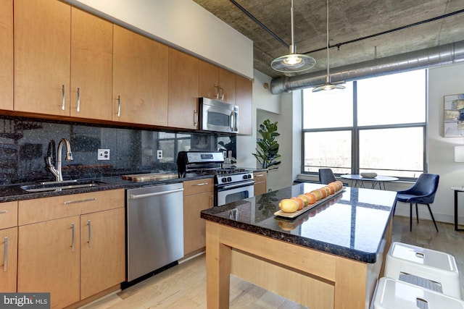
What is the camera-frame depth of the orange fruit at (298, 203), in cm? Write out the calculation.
Opposite edges: (294, 196), (300, 209)
Real span parallel to the image plane ≈ 7.2 cm
Span in pixels = √((300 − 294)² + (209 − 196)²) = 14 px
Focal length ≈ 230 px
Distance from the camera = focal length × real span / span in pixels = 230 × 7.2 / 14 = 118.3 cm
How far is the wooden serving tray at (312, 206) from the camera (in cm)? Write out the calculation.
Opposite edges: (274, 216), (345, 190)
Real span parallel to the image plane ≈ 37.1 cm
Span in pixels = √((345 − 274)² + (216 − 190)²) = 76 px
Distance from the camera = focal length × real span / span in pixels = 230 × 37.1 / 76 = 112.3 cm
